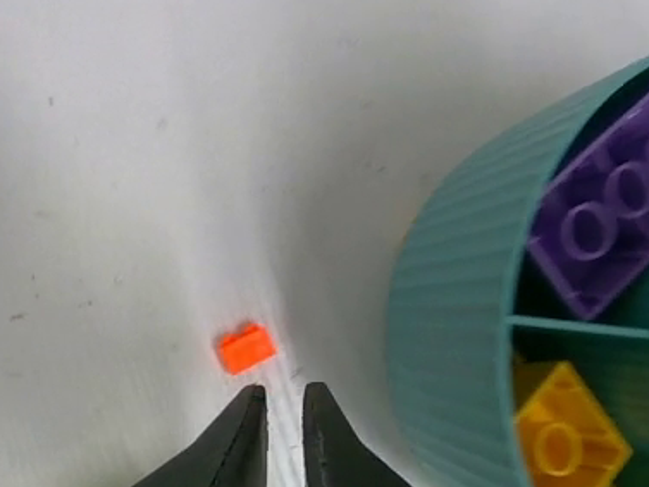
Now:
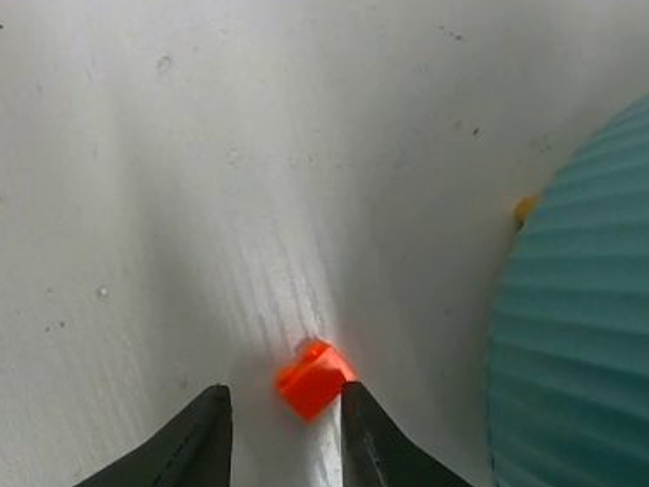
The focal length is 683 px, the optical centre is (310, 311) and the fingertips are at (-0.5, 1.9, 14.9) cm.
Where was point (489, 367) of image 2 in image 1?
[389, 345]
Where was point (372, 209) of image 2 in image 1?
[307, 225]
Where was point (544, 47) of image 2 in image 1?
[433, 106]
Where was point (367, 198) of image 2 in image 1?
[304, 218]
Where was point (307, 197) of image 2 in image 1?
[260, 217]
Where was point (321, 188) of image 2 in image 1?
[270, 211]
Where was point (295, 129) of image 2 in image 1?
[252, 170]
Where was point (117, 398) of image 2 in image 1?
[127, 354]
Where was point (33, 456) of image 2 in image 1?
[69, 395]
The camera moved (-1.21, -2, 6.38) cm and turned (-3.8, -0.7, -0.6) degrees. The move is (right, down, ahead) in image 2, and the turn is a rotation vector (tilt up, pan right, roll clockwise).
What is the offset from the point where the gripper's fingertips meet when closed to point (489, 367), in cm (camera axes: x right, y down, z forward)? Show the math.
In image 1: (389, 345)
Lens distortion: small
With the camera's turn undone = (389, 345) rotated by (3.8, 0.7, 0.6) degrees = (397, 301)
Shift in x = 397 - 489 = -92 px
Pixels from centre = 397 - 310 = 87 px
Depth = (focal length × move right - pixels from centre × move ahead) / shift = (683 × (-1.21) - 87 × 6.38) / (-92) = (-826.43 - 555.06) / (-92) = -1381.49 / (-92) = 15.0 cm
Right of the camera = (x - centre x) × depth / focal length = (489 - 310) × 15.0 / 683 = 3.9 cm
Down from the camera = (y - centre y) × depth / focal length = (367 - 311) × 15.0 / 683 = 1.2 cm
Offset = (right, down, depth) - fingertips = (3.9, 1.2, 15.0) - (-0.5, 1.9, 14.9) = (4.4, -0.7, 0.1) cm
Between the fingers? maybe
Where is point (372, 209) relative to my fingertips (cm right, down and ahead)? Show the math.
In image 1: (307, 225)
Lens distortion: small
With the camera's turn undone = (307, 225) rotated by (3.8, 0.7, 0.6) degrees = (317, 179)
Shift in x = 317 - 372 = -55 px
Pixels from centre = 317 - 310 = 7 px
Depth = (focal length × move right - pixels from centre × move ahead) / shift = (683 × (-1.21) - 7 × 6.38) / (-55) = (-826.43 - 44.66) / (-55) = -871.09 / (-55) = 15.8 cm
Right of the camera = (x - centre x) × depth / focal length = (372 - 310) × 15.8 / 683 = 1.4 cm
Down from the camera = (y - centre y) × depth / focal length = (209 - 311) × 15.8 / 683 = -2.4 cm
Offset = (right, down, depth) - fingertips = (1.4, -2.4, 15.8) - (-0.5, 1.9, 14.9) = (1.9, -4.3, 0.9) cm
Between the fingers? no
